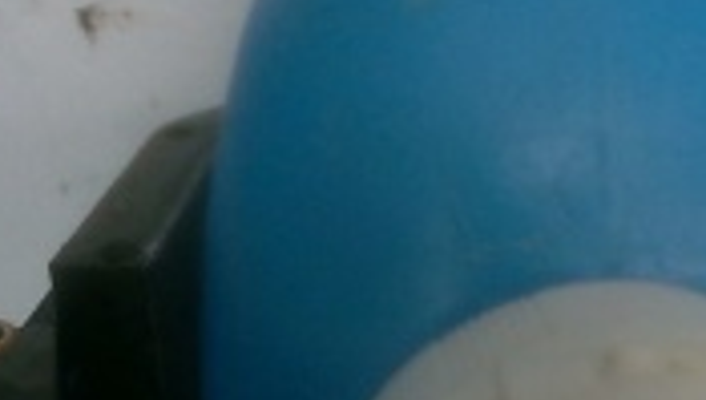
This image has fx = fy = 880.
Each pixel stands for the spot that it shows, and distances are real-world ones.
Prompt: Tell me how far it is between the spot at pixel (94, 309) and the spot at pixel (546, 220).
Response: around 0.039 metres

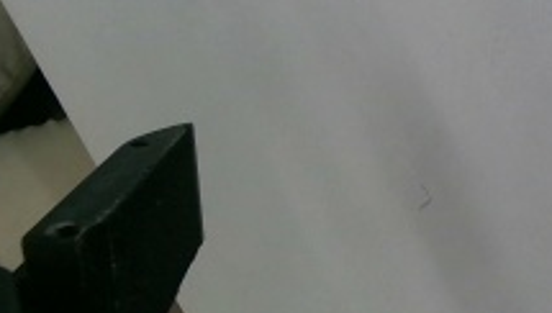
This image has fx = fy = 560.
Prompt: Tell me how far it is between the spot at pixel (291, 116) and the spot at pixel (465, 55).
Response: around 0.065 metres

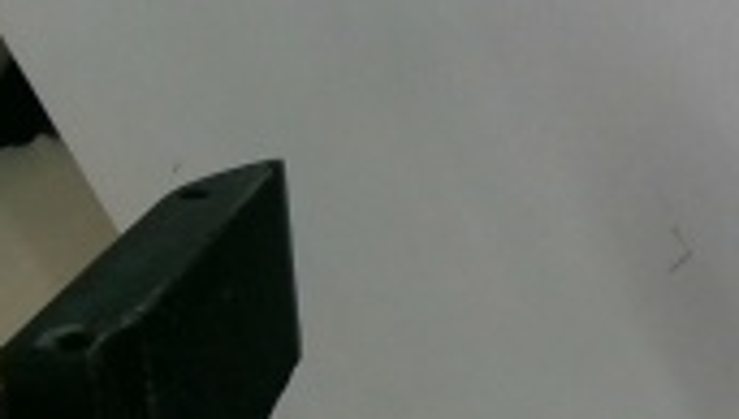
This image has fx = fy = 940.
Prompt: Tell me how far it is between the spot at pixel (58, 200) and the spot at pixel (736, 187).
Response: around 0.267 metres

